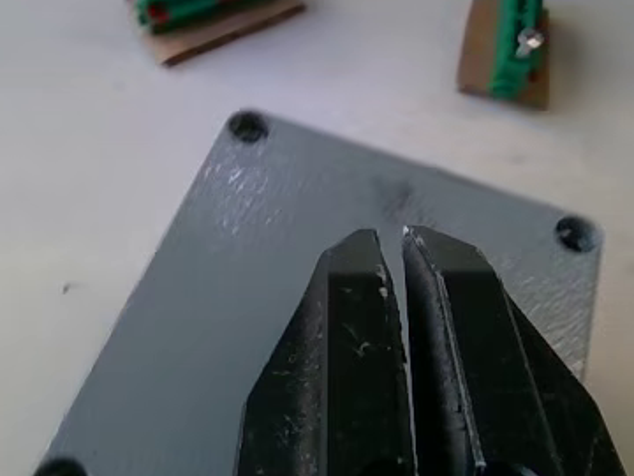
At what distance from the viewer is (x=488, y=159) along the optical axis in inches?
7.79

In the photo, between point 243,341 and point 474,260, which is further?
point 243,341

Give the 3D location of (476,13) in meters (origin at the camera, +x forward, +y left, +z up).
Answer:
(0.223, -0.053, 0.074)

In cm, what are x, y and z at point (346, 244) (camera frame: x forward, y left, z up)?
(9.2, -0.4, -0.1)

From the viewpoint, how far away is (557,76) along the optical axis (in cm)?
21.6

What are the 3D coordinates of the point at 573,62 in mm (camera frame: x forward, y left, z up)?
(220, -83, 57)

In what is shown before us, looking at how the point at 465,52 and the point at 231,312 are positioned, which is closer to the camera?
the point at 231,312

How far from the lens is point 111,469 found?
99mm

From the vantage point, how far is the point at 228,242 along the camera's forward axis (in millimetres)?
118

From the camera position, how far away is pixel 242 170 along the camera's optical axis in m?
0.12

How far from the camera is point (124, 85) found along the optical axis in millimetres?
203

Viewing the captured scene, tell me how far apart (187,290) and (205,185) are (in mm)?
20

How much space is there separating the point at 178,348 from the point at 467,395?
0.185ft

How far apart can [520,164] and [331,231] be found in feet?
0.32

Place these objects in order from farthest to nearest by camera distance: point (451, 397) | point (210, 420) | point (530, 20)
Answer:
1. point (530, 20)
2. point (210, 420)
3. point (451, 397)

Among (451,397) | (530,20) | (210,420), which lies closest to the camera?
(451,397)

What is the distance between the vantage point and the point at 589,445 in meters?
0.06

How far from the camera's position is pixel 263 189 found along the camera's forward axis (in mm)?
123

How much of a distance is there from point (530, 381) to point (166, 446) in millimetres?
57

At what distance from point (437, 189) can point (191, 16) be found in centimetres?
11.8

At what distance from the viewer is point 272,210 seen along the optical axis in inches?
4.77

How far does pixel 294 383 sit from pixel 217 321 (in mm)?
43
